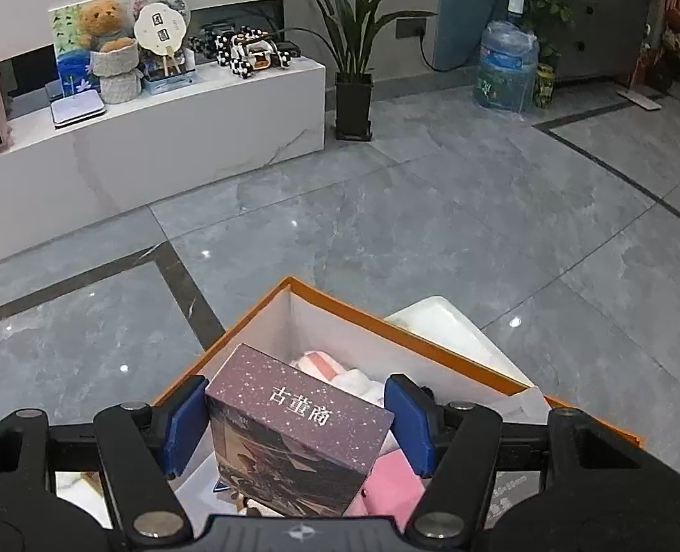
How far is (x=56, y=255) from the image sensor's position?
1.146 metres

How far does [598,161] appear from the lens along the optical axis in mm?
1731

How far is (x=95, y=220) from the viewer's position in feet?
4.102

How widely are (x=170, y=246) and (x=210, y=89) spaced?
459mm

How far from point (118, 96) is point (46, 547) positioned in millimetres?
1374

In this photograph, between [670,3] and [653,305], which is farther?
[670,3]

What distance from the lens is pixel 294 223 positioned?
1289 millimetres

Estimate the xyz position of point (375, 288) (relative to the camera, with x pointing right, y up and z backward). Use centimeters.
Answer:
(8.2, -2.9, -111.7)

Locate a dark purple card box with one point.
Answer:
(298,437)

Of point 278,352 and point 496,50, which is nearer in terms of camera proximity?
point 278,352

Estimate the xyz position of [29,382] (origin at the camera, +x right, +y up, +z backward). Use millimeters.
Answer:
(-658, -231, -846)

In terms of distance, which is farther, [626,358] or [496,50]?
[496,50]

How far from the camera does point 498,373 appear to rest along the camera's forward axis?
30.8 cm

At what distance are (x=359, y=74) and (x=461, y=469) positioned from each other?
1661 millimetres

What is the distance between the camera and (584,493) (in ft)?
0.210

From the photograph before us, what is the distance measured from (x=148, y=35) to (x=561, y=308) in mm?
1328

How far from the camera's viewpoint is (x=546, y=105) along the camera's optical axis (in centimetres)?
213.2

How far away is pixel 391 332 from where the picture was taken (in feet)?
1.113
